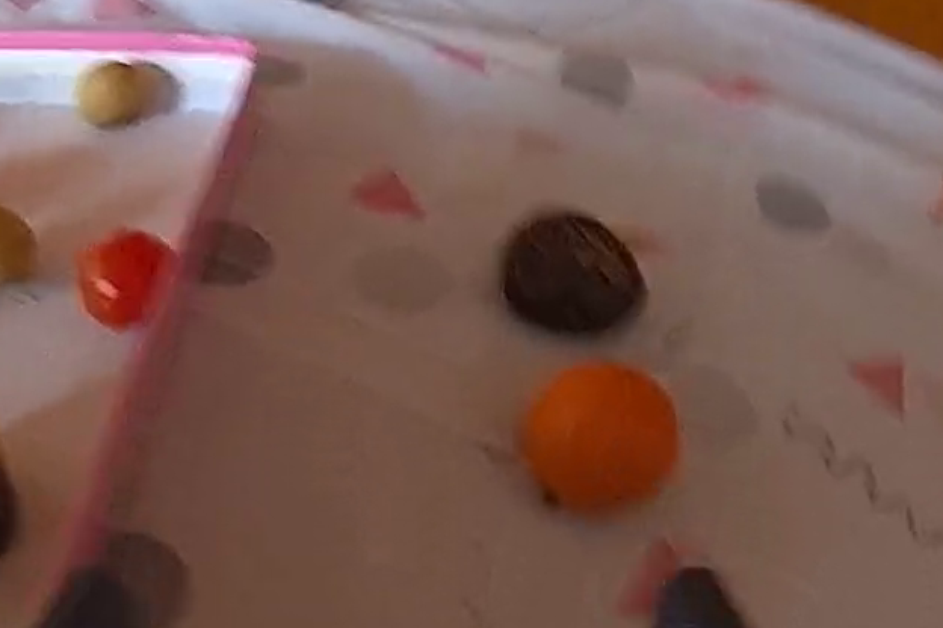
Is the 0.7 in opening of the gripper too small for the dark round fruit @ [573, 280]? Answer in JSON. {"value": true}
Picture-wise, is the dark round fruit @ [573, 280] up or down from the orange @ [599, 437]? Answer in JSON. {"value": "up"}
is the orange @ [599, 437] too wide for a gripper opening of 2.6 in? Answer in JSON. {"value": false}
